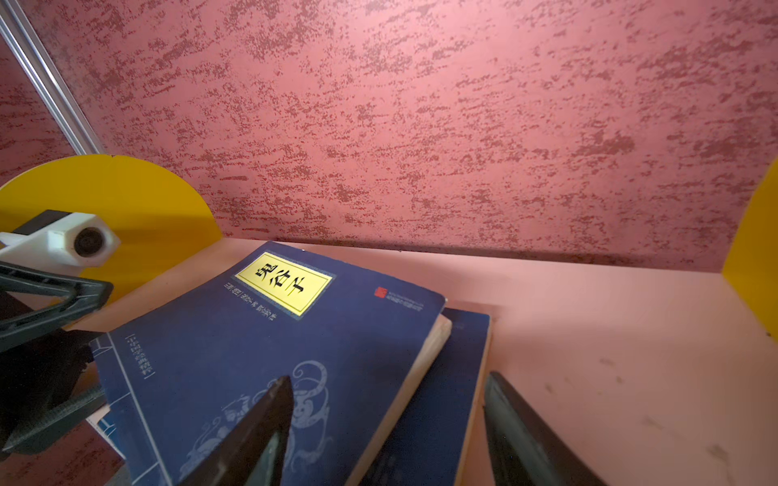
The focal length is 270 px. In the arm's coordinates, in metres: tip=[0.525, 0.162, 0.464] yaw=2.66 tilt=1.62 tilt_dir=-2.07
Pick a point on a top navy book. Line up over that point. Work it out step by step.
Top navy book: at (260, 345)
Where the gripper would land: (403, 455)
Error right in the picture ≈ -0.078 m
Error up in the picture ≈ 0.055 m
Picture right, in the arm's axes = (cos(yaw), sin(yaw)) = (cos(2.66), sin(2.66)) = (-0.886, 0.463)
Picture up, in the arm's axes = (-sin(yaw), cos(yaw)) = (-0.463, -0.886)
Move = error right * picture right + error up * picture up = -0.078 * (-0.886, 0.463) + 0.055 * (-0.463, -0.886) = (0.044, -0.085) m
New position = tip + move = (0.525, 0.162) + (0.044, -0.085) = (0.569, 0.077) m
Length of the move = sqrt(0.044^2 + (-0.085)^2) = 0.096 m
Lined up already (within 0.02 m)? 0.096 >= 0.02, so no
